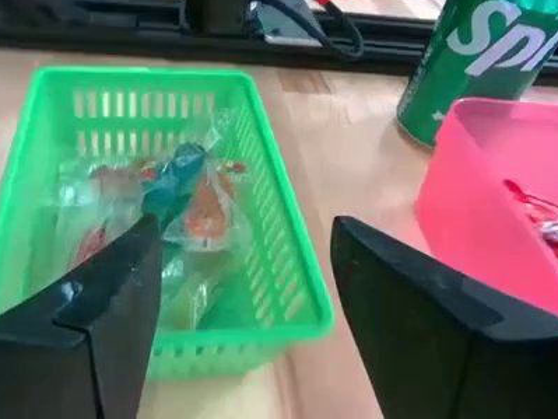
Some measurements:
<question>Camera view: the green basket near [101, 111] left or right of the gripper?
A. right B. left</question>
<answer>B</answer>
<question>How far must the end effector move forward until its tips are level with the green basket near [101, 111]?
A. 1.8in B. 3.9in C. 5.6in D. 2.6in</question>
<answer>C</answer>
